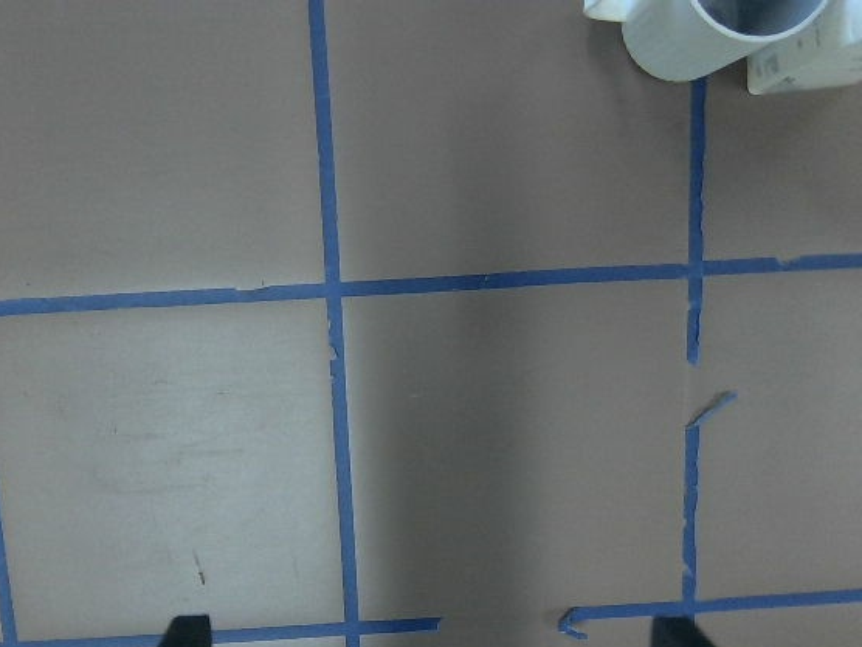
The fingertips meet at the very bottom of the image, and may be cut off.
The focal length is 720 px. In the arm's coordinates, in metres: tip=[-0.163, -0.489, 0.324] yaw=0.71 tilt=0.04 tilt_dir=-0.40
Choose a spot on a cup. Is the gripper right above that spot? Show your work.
Cup: pixel (715, 38)
Spot straight below the gripper: (379, 390)
Gap right in the image ≈ 0.176 m
Gap up in the image ≈ 0.200 m
Image right, in the arm's axes = (cos(yaw), sin(yaw)) = (cos(0.71), sin(0.71)) = (0.758, 0.652)
Image up, in the arm's axes = (-sin(yaw), cos(yaw)) = (-0.652, 0.758)
Move = gap right * image right + gap up * image up = 0.176 * (0.758, 0.652) + 0.200 * (-0.652, 0.758) = (0.003, 0.266) m
Target = tip + move = (-0.163, -0.489) + (0.003, 0.266) = (-0.160, -0.223) m
Distance to move = sqrt(0.003^2 + 0.266^2) = 0.266 m
Lined up (within 0.02 m)? 0.266 >= 0.02, so no
